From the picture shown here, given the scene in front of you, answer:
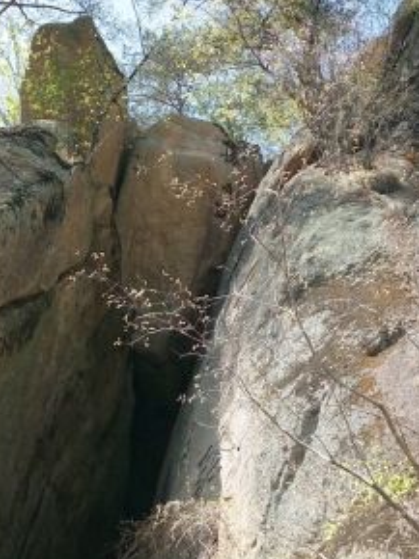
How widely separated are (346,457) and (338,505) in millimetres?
426

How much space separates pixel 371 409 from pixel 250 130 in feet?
35.4

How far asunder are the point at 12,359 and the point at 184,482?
2.25 meters

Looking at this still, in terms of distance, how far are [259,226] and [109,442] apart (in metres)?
4.05

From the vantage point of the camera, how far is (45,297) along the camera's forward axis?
11323mm

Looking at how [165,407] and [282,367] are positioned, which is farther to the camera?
[165,407]

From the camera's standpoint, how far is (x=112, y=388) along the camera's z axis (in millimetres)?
13728

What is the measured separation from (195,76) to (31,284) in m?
8.45

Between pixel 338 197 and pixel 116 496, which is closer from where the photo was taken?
pixel 338 197

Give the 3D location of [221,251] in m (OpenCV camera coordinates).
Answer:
(0.15, -0.39, 14.46)

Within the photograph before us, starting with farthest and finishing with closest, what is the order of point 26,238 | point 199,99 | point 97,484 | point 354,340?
point 199,99, point 97,484, point 26,238, point 354,340

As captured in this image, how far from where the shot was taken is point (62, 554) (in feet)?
39.6

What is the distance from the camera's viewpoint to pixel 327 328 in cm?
905

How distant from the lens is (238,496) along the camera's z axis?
29.0ft

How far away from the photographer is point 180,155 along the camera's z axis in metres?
15.1

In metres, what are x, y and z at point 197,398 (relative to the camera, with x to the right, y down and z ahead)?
(-0.13, 1.29, 10.98)

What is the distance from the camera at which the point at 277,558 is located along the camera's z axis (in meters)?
7.70

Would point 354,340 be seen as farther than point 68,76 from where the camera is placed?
No

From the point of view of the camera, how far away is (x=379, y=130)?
11.6 meters

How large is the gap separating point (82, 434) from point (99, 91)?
522 centimetres

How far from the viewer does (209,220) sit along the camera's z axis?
14476mm

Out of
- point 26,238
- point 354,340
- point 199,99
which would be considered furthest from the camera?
point 199,99

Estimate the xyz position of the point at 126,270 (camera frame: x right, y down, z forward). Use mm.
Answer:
(-1175, -118, 14294)
